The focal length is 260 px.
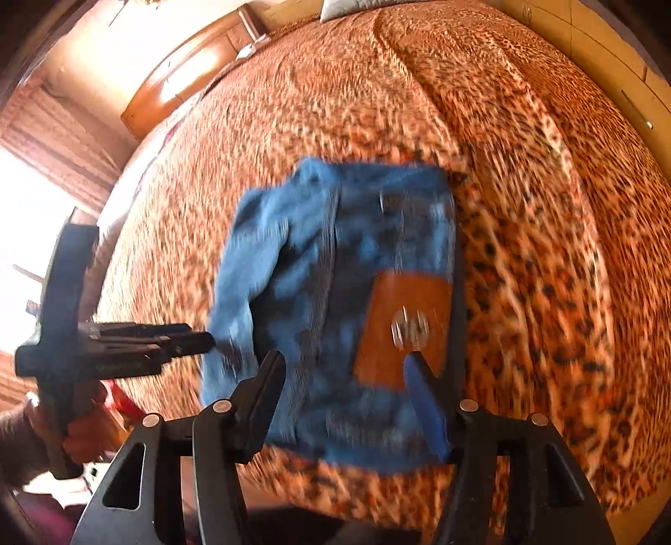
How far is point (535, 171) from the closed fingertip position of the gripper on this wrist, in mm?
238

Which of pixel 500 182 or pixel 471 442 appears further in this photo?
pixel 500 182

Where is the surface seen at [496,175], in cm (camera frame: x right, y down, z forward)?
(14.3, -10.2, 18.7)

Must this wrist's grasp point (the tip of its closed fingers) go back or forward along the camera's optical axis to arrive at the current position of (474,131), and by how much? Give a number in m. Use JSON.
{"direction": "forward", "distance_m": 0.078}

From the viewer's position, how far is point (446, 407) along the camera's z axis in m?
0.078

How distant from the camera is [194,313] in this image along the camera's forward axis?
0.917ft

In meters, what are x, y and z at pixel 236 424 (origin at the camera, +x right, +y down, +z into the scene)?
(-0.033, 0.045, 0.071)

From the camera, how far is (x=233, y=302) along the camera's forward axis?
205 millimetres

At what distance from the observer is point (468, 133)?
209mm

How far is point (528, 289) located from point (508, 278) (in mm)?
19

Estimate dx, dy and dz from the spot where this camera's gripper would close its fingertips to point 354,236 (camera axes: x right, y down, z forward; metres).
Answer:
(0.010, -0.072, 0.051)

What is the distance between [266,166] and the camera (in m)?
0.306

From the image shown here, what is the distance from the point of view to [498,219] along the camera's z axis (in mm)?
177

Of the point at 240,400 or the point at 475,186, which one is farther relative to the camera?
the point at 475,186

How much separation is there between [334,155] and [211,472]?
29.2cm

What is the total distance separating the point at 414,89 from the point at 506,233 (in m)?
0.234

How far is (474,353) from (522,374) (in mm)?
41

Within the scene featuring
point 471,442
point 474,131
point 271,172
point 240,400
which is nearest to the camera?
point 471,442

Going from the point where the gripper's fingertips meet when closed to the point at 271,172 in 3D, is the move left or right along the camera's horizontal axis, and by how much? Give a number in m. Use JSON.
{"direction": "left", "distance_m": 0.085}

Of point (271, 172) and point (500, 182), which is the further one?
point (271, 172)

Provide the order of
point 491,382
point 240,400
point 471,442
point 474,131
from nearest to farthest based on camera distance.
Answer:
point 471,442 → point 240,400 → point 491,382 → point 474,131

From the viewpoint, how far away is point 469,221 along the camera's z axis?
18.2cm

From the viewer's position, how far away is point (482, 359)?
152mm

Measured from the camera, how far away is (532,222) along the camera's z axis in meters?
0.165

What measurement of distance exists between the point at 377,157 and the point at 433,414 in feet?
0.790

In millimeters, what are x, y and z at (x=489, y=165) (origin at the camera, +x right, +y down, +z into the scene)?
(141, -113, 192)

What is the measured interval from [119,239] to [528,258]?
0.885 meters
